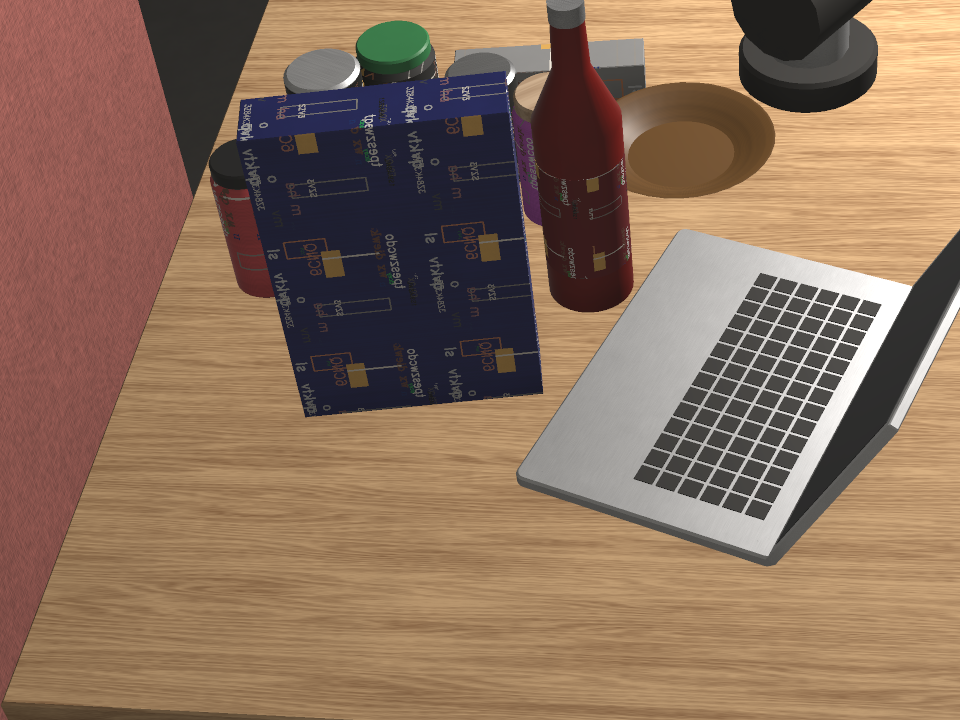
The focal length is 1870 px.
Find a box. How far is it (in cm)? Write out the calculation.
Pixel: (395, 242)
Endpoints: (266, 261), (524, 230)
Span in the image = √((524 - 266)² + (261 - 230)²) = 260 px
True span ≈ 20.5 cm
Distance from the camera = focal length × true span / span in the image = 1870 × 20.5 / 260 = 147.4 cm
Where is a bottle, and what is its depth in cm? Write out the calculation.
Pixel: (581, 173)
Endpoints: (535, 159), (624, 151)
Span in the image = √((624 - 535)² + (159 - 151)²) = 89 px
True span ≈ 7.4 cm
Distance from the camera = focal length × true span / span in the image = 1870 × 7.4 / 89 = 155.5 cm
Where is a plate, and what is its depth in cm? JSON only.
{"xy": [692, 139], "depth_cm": 181.0}
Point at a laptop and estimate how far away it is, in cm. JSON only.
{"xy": [743, 393], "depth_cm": 154.7}
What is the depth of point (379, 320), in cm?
152.5
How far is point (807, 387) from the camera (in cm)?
154.4
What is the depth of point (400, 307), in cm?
151.6
